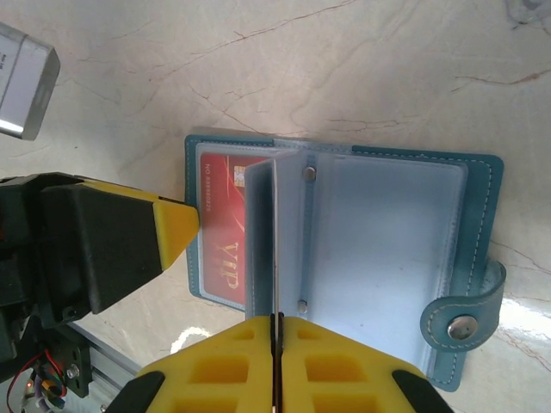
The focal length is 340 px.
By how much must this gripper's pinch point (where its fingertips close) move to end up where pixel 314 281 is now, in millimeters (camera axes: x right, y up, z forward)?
(21, -3, 83)

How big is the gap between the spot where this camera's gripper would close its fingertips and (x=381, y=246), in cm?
8.0

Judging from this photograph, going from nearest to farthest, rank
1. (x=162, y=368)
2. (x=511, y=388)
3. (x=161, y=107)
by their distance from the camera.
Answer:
(x=162, y=368)
(x=511, y=388)
(x=161, y=107)

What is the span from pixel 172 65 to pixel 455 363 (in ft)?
0.711

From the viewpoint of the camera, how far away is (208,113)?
19.6cm

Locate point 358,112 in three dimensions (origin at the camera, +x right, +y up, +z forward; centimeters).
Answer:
(3.9, 4.3, 15.0)

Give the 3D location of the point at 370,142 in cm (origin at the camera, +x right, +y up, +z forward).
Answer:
(4.4, 2.9, 15.0)

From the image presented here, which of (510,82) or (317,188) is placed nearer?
(510,82)

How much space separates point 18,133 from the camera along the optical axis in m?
0.143

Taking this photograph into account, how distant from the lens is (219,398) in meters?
0.057

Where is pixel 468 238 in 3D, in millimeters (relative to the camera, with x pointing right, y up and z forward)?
(80, -13, 136)

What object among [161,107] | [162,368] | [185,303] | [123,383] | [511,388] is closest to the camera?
[162,368]

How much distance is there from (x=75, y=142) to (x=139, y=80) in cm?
9.7

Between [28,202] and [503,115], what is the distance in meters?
0.190

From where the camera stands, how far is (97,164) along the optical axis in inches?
10.43

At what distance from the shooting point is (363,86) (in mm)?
147

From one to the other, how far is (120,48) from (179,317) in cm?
19.2

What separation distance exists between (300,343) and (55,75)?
0.525 feet

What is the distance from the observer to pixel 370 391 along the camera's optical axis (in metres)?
0.057

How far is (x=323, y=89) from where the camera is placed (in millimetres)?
157

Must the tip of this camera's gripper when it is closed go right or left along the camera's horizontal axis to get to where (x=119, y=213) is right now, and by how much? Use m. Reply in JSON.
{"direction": "left", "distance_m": 0.072}

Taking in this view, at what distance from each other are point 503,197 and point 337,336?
96mm

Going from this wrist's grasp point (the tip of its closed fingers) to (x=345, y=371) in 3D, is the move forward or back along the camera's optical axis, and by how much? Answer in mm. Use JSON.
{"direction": "back", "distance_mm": 22}

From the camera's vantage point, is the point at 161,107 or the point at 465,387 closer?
the point at 465,387

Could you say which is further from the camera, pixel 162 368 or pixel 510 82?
pixel 510 82

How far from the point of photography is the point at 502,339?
0.454ft

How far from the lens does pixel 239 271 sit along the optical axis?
194 mm
